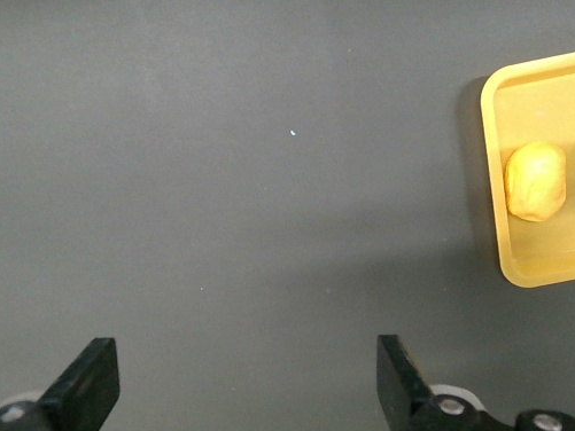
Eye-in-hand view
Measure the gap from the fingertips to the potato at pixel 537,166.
44.7cm
